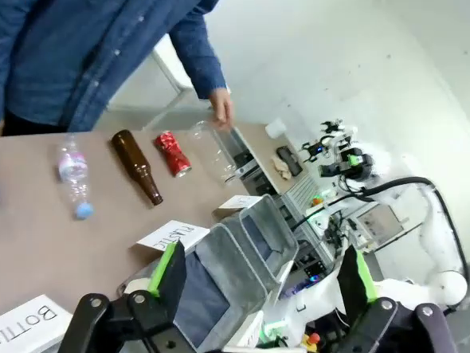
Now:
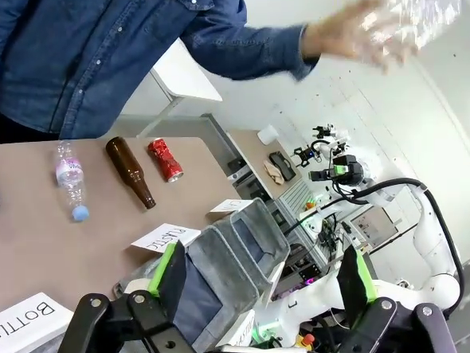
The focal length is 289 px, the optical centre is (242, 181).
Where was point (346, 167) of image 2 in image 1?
moved
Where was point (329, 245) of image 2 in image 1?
[335, 242]
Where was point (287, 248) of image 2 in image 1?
[296, 246]
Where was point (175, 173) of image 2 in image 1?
[183, 167]
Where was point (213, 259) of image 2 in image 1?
[221, 258]
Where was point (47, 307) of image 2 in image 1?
[49, 311]
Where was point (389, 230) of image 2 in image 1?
[395, 228]
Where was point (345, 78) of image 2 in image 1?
[354, 73]
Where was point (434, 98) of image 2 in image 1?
[443, 96]
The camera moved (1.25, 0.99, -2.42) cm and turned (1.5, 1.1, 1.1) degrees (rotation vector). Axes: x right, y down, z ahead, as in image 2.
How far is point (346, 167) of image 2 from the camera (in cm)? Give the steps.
Same point in image 1: it moved, so can't triangulate
Depth by eye ≈ 82.6 cm
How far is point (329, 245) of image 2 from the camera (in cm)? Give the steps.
Same point in image 1: (335, 242)
Lens distortion: small
With the camera's turn undone = (335, 242) rotated by (-1.5, -1.1, -1.1) degrees = (331, 248)
Shift in y = 248 − 245 = 3 px, too small to triangulate
Depth by eye ≈ 212.7 cm
